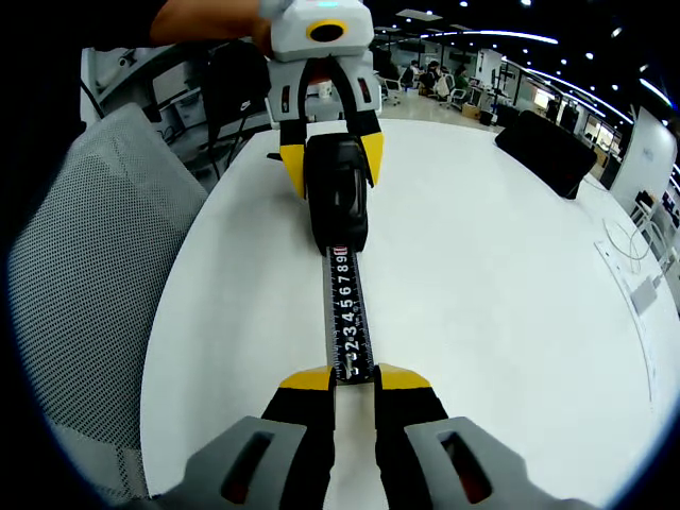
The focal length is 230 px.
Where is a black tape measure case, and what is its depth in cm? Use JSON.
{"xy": [337, 198], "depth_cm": 15.2}
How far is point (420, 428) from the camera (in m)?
0.053
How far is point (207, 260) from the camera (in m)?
0.188
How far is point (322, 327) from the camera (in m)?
0.148
